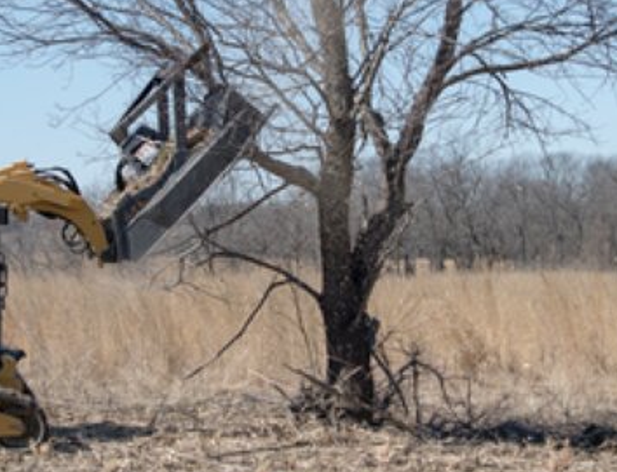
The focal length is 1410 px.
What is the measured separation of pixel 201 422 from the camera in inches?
387

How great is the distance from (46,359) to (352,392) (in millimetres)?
5422

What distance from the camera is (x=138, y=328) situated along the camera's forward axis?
14.1 metres

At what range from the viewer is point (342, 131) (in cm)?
882

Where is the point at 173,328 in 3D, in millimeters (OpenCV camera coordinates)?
(-1345, 917, 14100)

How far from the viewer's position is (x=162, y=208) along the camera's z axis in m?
8.86

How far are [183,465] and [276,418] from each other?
1939 millimetres

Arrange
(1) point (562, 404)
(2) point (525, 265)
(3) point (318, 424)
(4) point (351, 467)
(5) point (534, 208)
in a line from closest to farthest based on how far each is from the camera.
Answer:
(4) point (351, 467), (3) point (318, 424), (1) point (562, 404), (2) point (525, 265), (5) point (534, 208)

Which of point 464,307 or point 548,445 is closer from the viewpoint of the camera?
point 548,445

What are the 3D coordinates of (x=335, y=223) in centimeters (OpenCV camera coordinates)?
(17, -8, 913)

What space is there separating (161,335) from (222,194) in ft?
16.6

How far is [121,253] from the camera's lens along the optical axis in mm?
9036

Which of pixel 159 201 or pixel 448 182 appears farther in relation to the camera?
pixel 448 182

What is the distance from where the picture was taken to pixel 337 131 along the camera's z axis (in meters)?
8.80

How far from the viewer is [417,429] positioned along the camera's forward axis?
9334 mm

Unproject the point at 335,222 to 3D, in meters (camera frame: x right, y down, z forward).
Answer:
(0.17, -0.09, 9.12)

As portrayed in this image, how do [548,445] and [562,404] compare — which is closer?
[548,445]

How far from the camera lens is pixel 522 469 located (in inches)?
304

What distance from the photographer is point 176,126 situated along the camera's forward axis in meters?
8.83

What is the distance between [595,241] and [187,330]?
539 centimetres

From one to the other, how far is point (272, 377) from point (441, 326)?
90.7 inches

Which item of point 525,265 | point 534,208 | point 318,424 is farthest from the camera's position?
point 534,208

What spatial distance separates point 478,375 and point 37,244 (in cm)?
775
